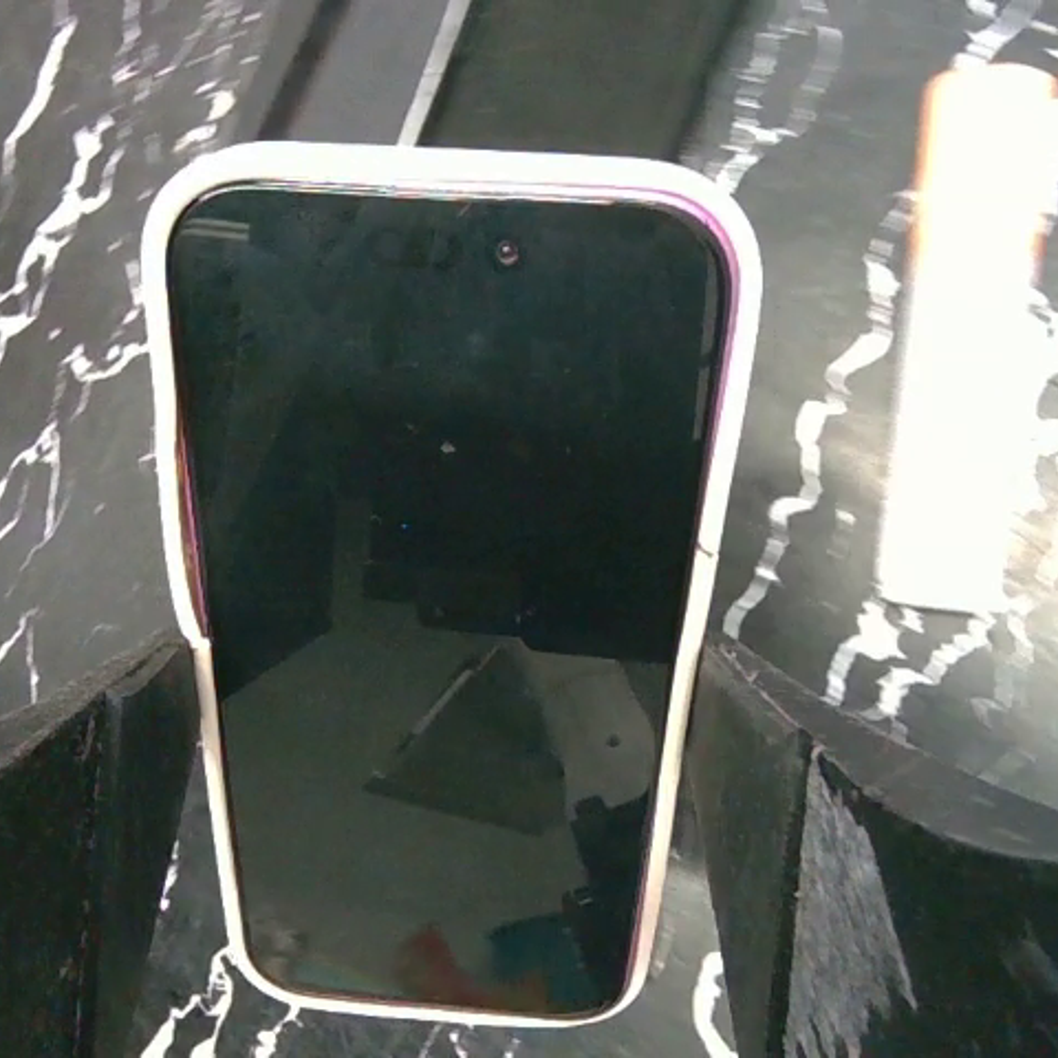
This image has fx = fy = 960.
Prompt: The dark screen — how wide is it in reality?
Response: 6.7 cm

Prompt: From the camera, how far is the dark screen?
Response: 13.2 cm

